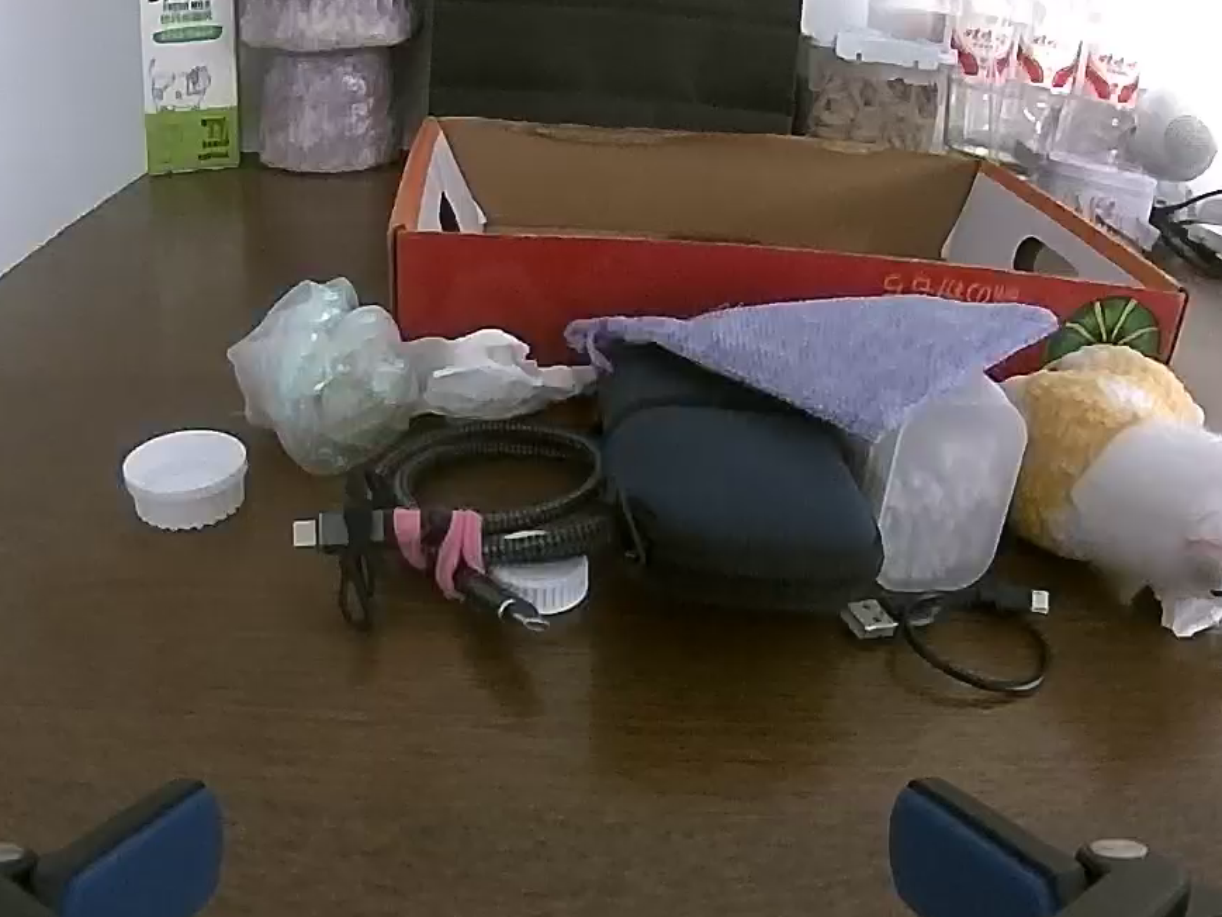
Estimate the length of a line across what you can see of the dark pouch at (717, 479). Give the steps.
Real span ≈ 7.0 cm
Edge pixels: (605, 465), (865, 498)
Apparent span = √((865 - 605)² + (498 - 465)²) = 262 px
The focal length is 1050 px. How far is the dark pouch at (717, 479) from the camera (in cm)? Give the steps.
Distance = focal length × real span / apparent span = 1050 × 7.0 / 262 = 28.1 cm
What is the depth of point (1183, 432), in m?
0.290
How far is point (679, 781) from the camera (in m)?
0.247
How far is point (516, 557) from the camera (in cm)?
29.5
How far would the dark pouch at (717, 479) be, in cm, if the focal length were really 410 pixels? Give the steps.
Distance = focal length × real span / apparent span = 410 × 7.0 / 262 = 11.0 cm
